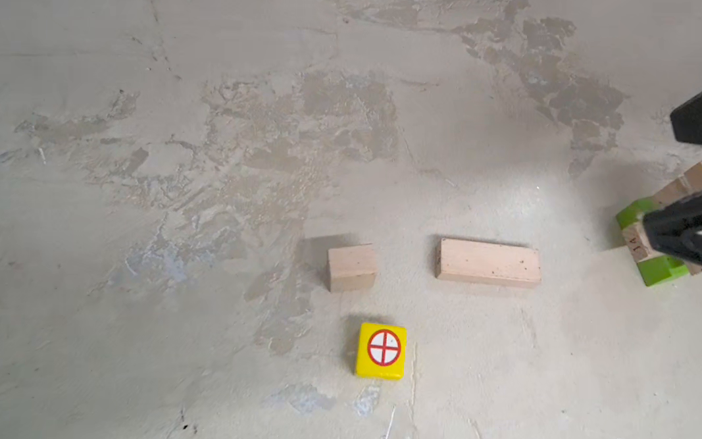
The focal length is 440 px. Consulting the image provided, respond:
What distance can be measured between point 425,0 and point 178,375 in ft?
1.161

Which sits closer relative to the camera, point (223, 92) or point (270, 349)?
point (270, 349)

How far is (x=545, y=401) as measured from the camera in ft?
0.921

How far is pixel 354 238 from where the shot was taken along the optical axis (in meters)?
0.320

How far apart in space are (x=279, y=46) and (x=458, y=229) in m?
0.203

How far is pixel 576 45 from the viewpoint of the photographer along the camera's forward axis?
0.411 m

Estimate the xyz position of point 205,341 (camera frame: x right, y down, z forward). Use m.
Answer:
(-0.085, 0.070, 0.290)

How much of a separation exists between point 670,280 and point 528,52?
23.0 cm

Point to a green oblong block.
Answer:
[658, 270]

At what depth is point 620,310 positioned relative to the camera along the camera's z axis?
12.12 inches

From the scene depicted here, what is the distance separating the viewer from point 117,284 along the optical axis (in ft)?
0.989

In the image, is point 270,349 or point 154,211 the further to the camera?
point 154,211

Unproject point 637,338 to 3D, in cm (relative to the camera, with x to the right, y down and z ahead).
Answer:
(21.6, 8.4, 30.0)

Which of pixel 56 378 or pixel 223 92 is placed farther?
pixel 223 92

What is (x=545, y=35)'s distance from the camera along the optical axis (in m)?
0.412

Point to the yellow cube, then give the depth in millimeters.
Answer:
(381,350), 271 millimeters

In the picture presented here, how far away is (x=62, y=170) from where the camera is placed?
329 millimetres

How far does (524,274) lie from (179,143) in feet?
0.852

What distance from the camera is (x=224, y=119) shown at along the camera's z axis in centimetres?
35.2
